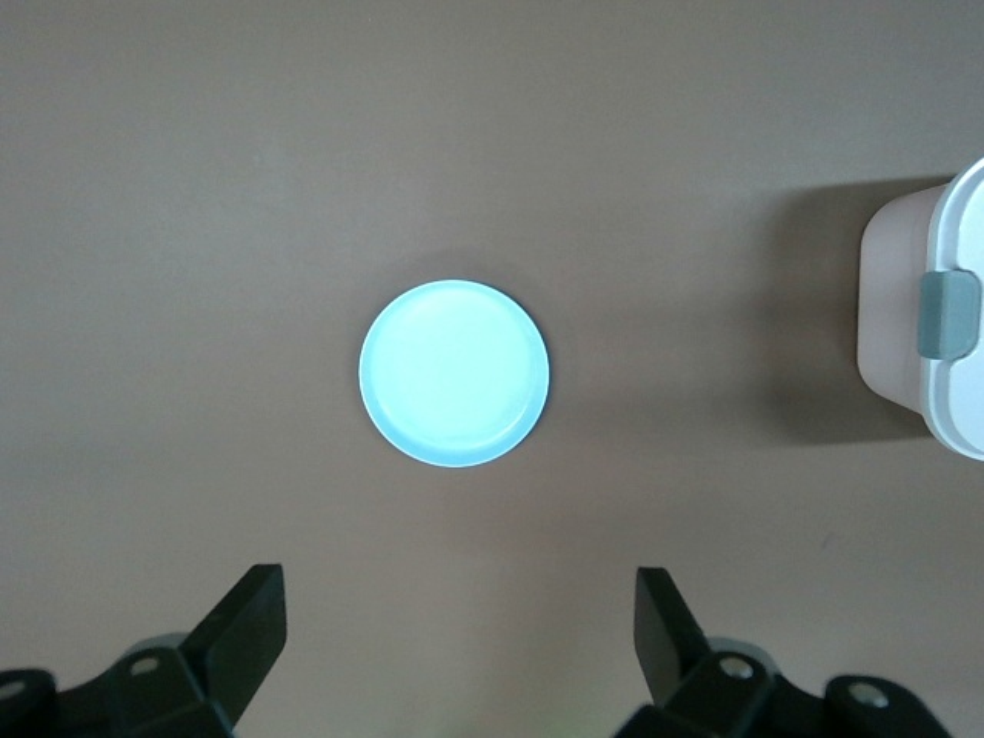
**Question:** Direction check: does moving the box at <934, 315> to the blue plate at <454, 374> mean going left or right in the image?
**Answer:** left

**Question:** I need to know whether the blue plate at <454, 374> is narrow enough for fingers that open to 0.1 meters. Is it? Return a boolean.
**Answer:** false

